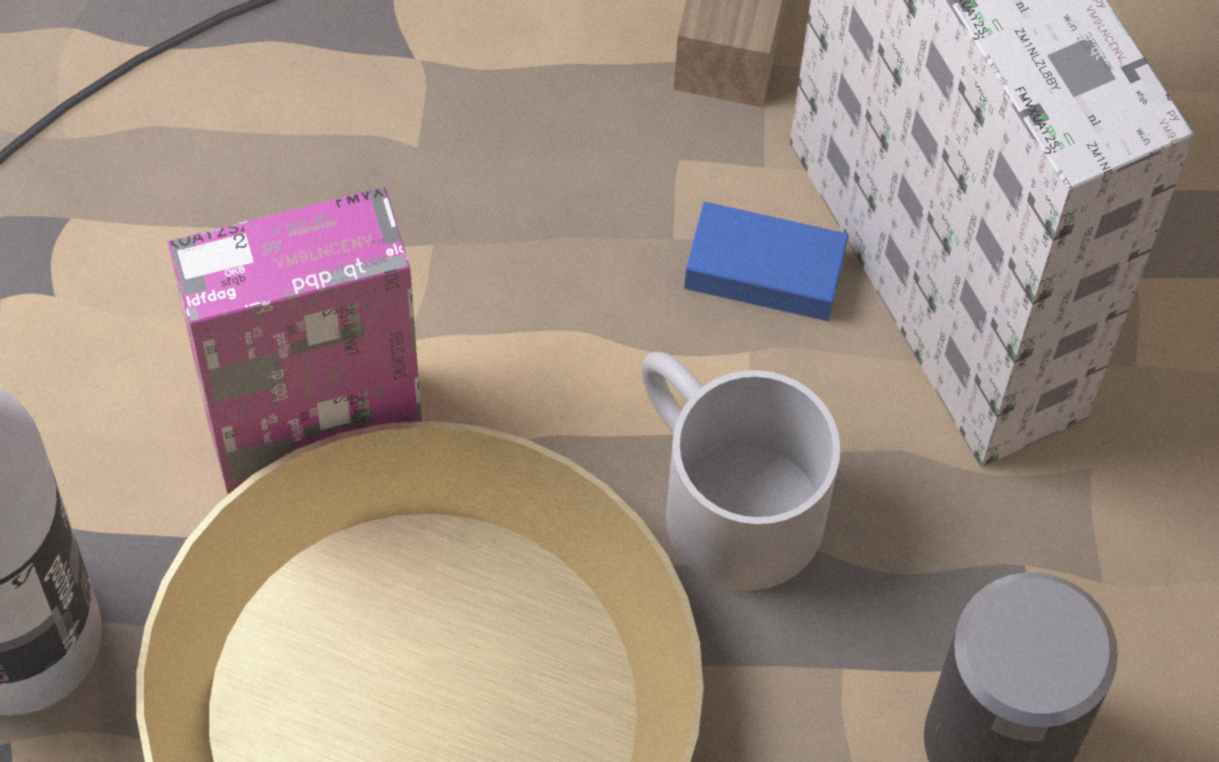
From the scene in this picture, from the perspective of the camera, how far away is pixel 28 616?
1321 mm

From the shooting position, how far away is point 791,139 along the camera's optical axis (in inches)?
60.29

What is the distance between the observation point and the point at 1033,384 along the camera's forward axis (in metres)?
1.404

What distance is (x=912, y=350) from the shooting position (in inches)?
58.73

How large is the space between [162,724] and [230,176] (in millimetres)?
284

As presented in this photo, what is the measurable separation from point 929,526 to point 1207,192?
0.220 meters

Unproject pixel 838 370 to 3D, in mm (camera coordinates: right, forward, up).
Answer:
(105, 1488, 5)

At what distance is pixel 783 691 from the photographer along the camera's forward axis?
4.666ft

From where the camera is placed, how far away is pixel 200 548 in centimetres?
140.1

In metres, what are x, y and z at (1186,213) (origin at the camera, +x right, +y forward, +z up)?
(0.272, 1.527, 0.079)

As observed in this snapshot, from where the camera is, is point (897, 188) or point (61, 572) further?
point (897, 188)

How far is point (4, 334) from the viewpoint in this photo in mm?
1487

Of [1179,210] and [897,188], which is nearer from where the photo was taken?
[897,188]

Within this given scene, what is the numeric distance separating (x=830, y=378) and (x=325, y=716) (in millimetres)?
280

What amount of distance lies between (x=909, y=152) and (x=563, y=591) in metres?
0.247

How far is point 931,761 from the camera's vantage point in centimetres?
140.0

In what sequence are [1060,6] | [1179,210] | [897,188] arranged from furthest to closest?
[1179,210]
[897,188]
[1060,6]
